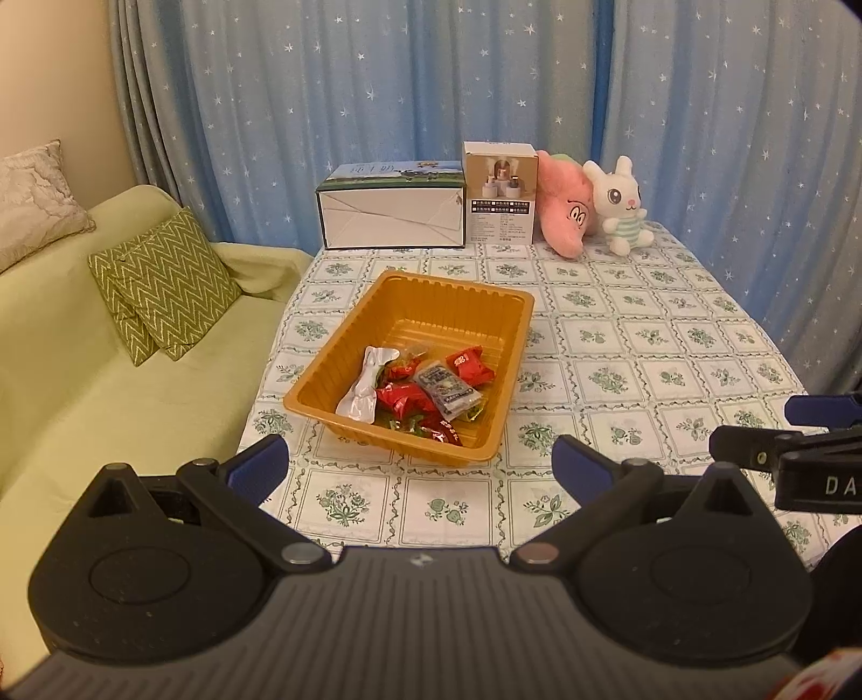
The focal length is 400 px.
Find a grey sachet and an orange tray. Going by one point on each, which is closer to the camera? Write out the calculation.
Grey sachet: at (446, 389), depth ≈ 43.9 cm
Orange tray: at (458, 302), depth ≈ 54.9 cm
Compare the depths: 43.9 < 54.9
Closer: grey sachet
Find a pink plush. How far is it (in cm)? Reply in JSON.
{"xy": [566, 216], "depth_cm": 71.1}
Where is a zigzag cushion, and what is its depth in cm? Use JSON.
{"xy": [162, 280], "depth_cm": 102.4}
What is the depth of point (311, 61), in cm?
88.6
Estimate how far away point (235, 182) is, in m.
1.21
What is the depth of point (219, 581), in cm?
4.8
